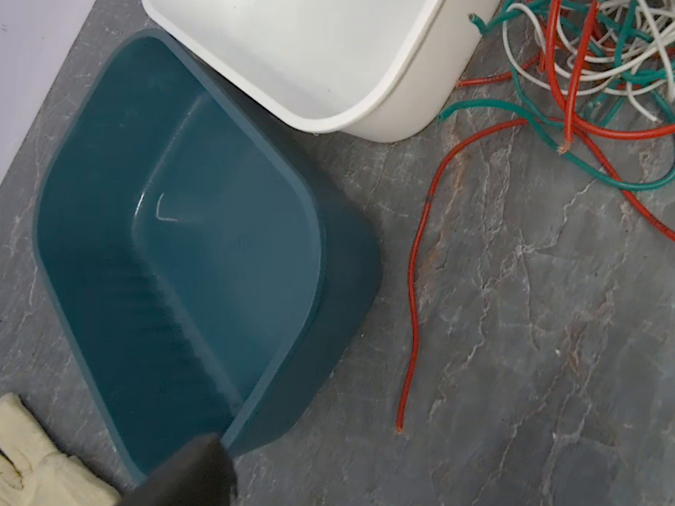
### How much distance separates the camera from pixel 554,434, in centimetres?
22.3 cm

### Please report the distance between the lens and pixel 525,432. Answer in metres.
0.232 m

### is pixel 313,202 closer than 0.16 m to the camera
no

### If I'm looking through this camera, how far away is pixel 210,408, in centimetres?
34.3 cm

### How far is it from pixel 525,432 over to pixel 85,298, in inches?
11.1 in

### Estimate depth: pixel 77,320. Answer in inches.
14.1 in

